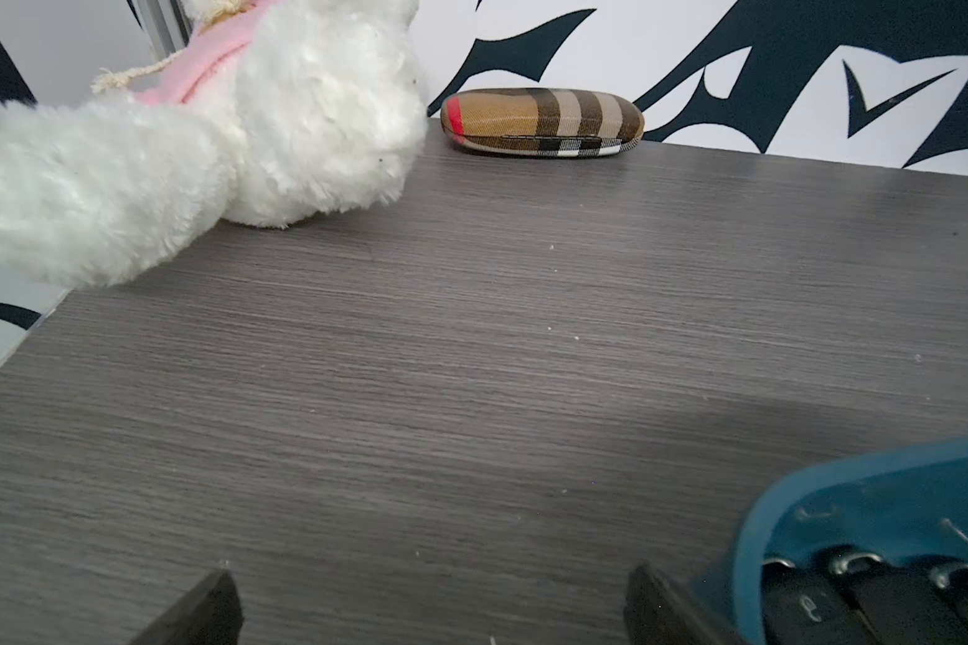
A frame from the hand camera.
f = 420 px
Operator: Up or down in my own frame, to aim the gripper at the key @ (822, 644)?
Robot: down
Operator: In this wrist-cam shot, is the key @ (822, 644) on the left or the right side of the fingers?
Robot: right
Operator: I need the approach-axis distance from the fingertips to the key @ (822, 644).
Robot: 0.5 inches
